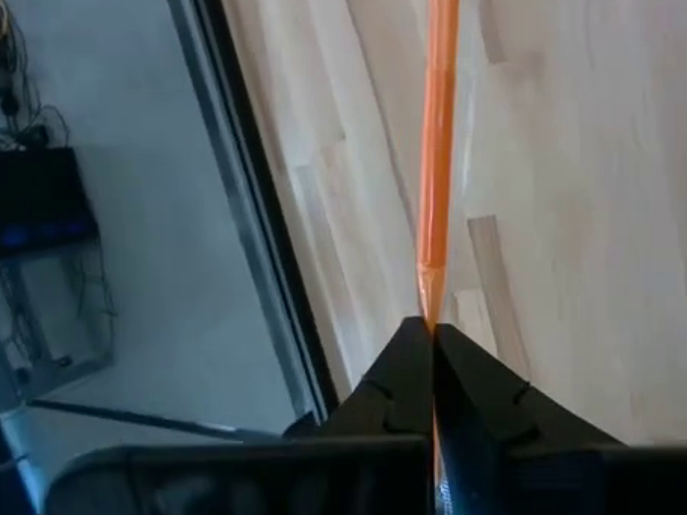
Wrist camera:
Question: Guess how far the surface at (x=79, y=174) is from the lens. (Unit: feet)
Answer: 8.2ft

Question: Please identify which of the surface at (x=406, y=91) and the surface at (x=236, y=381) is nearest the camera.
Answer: the surface at (x=406, y=91)

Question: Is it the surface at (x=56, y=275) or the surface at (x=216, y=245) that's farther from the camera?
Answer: the surface at (x=56, y=275)

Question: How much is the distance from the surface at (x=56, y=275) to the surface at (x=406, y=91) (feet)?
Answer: 9.7ft

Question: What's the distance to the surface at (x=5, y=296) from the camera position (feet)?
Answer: 8.8ft

